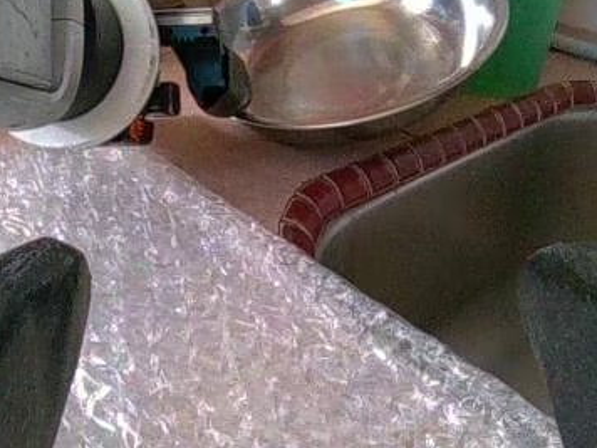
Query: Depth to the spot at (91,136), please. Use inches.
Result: Approx. 8.5 inches
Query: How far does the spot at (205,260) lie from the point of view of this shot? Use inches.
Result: Approx. 8.4 inches
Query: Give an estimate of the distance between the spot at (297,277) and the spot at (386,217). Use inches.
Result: Approx. 5.0 inches
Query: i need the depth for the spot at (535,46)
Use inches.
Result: Approx. 15.3 inches
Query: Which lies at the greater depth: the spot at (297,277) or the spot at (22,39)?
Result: The spot at (297,277)
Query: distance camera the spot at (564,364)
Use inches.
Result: Approx. 3.6 inches
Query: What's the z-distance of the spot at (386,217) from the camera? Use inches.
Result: Approx. 12.9 inches
